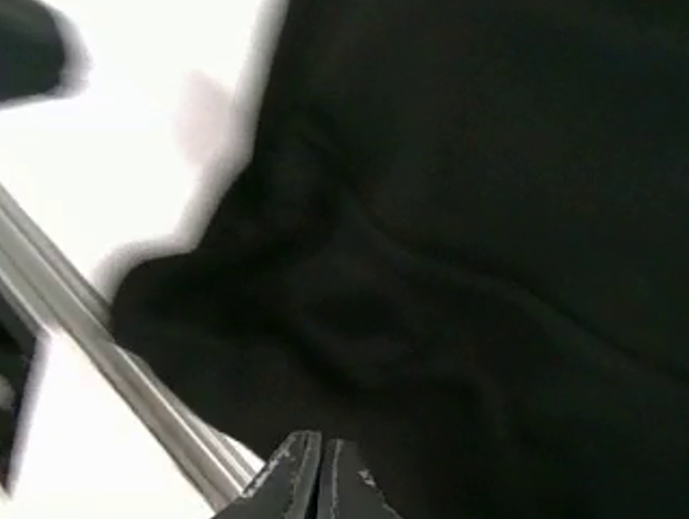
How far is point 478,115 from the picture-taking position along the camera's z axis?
237mm

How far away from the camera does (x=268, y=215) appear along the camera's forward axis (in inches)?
11.32

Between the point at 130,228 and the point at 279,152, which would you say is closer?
the point at 279,152

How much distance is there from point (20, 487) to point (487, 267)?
0.34 meters

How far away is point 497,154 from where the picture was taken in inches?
9.19

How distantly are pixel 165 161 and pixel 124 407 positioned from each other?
0.377 ft

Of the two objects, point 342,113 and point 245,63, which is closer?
point 342,113

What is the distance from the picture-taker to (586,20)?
8.47 inches

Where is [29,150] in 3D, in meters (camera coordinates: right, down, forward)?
(-0.154, -0.052, 0.424)

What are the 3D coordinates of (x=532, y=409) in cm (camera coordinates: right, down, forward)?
(5.2, 4.1, 22.9)

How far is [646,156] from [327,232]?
10.4 centimetres

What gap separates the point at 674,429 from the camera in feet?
0.67

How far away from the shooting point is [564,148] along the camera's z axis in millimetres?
221

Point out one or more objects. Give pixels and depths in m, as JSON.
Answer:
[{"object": "clothing", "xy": [595, 204], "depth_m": 0.216}]

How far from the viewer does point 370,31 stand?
260mm

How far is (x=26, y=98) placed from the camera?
0.670ft

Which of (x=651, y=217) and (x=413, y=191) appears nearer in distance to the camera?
(x=651, y=217)

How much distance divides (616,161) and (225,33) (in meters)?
0.16
